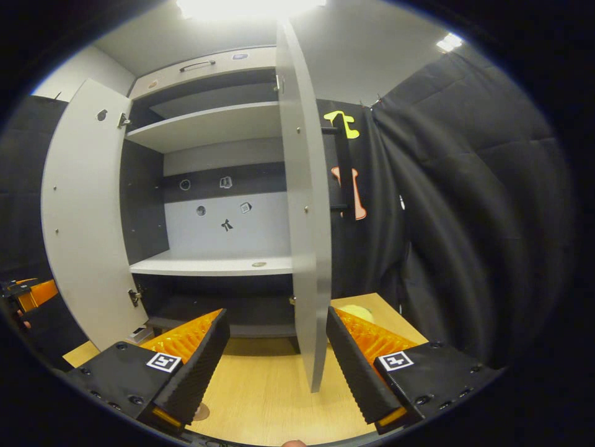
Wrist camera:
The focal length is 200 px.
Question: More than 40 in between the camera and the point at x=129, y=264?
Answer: no

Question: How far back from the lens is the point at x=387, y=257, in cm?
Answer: 95.7 cm

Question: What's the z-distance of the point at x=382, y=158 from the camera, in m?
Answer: 1.011 m

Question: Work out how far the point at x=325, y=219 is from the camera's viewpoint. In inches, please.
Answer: 6.9 in

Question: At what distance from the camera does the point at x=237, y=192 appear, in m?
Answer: 0.733 m

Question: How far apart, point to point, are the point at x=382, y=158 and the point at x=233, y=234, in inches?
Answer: 36.2 in

